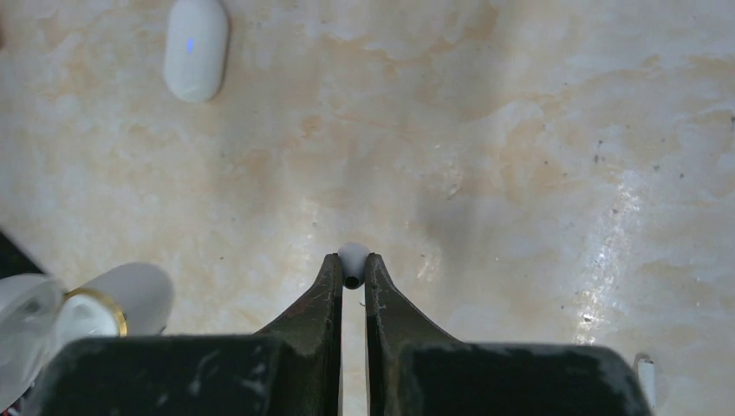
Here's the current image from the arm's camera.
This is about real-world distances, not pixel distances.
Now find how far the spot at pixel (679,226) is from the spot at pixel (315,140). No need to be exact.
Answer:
8 in
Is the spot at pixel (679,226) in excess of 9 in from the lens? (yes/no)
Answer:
no
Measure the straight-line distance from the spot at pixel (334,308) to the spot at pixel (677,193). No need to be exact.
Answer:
7 in
